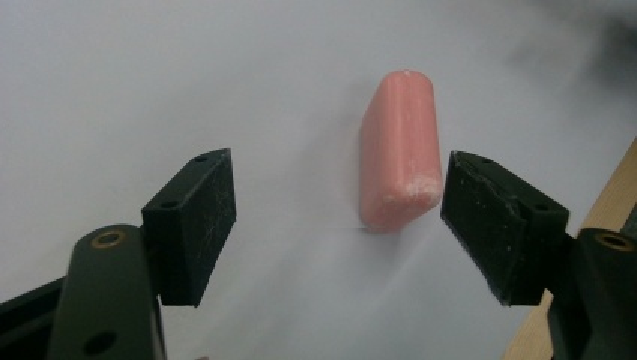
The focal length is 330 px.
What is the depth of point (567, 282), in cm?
6.9
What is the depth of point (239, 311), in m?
0.168
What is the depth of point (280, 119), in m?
0.215
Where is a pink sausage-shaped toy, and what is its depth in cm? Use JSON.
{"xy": [401, 179], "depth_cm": 14.9}
